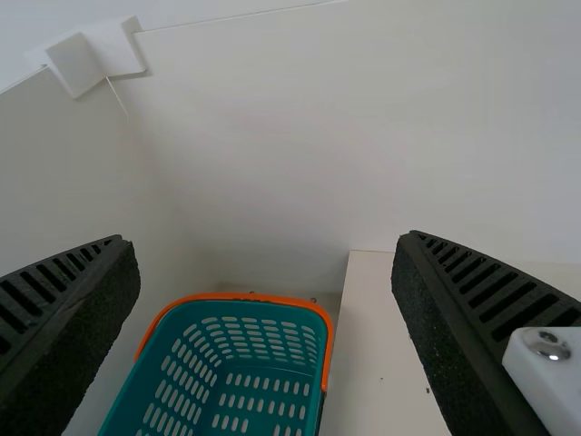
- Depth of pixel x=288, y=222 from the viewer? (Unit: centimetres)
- The depth is 64.2 centimetres.
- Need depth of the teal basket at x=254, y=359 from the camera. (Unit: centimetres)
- The camera is 67.5 centimetres from the teal basket at x=254, y=359.
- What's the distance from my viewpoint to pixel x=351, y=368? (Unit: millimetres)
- Roughly 503 millimetres from the viewpoint.
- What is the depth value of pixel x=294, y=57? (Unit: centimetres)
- Pixel x=294, y=57 sits about 43.4 centimetres away.
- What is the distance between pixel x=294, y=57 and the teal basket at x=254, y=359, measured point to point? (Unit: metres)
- Around 0.534 metres.
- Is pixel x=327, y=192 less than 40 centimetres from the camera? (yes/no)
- No
